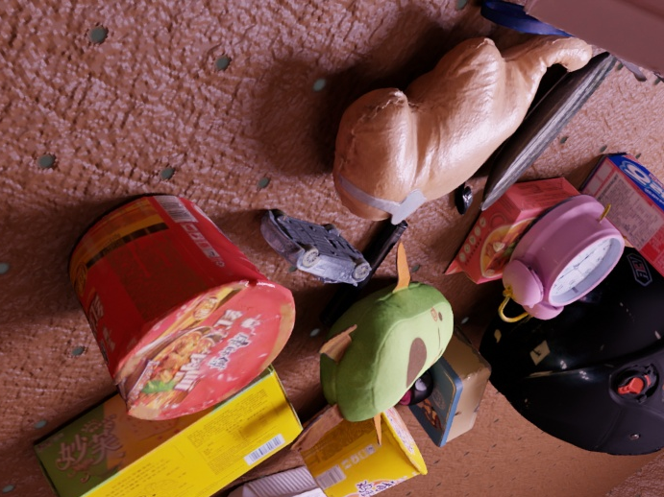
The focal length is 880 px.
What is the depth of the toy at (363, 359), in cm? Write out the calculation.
Endpoints: (433, 286), (296, 450)
Physical size ≈ 21.1 cm
Size in pixels = √((433 − 296)² + (450 − 286)²) = 214 px
Distance = focal length × physical size / size in pixels = 880 × 21.1 / 214 = 86.8 cm
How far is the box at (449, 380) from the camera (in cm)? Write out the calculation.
Endpoints: (477, 350), (431, 439)
Physical size ≈ 12.5 cm
Size in pixels = √((477 − 431)² + (439 − 350)²) = 100 px
Distance = focal length × physical size / size in pixels = 880 × 12.5 / 100 = 110.0 cm
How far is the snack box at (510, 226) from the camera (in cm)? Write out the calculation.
Endpoints: (563, 177), (469, 278)
Physical size ≈ 14.8 cm
Size in pixels = √((563 − 469)² + (278 − 177)²) = 138 px
Distance = focal length × physical size / size in pixels = 880 × 14.8 / 138 = 94.4 cm
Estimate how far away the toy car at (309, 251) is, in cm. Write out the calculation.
Endpoints: (260, 223), (370, 272)
Physical size ≈ 10.0 cm
Size in pixels = √((370 − 260)² + (272 − 223)²) = 120 px
Distance = focal length × physical size / size in pixels = 880 × 10.0 / 120 = 73.3 cm
